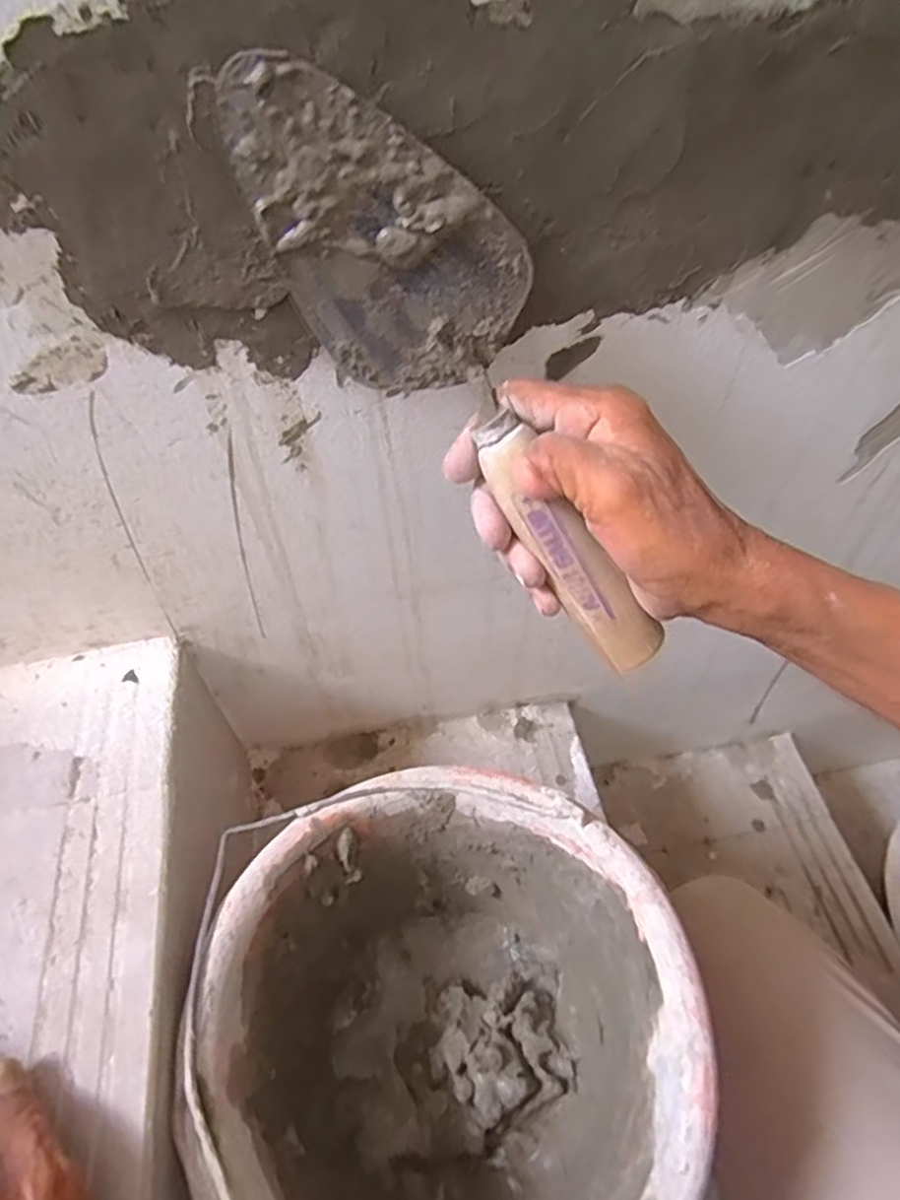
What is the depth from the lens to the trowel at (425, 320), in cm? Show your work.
Opposite edges: (229, 161), (662, 628)
Actual size parallel to the image plane ~ 27.0 cm
Size in pixels = sqrt((662 - 229)**2 + (628 - 161)**2) = 637 px
Focal length ~ 690 px
Distance = focal length * actual size / size in pixels = 690 * 27.0 / 637 = 29.2 cm
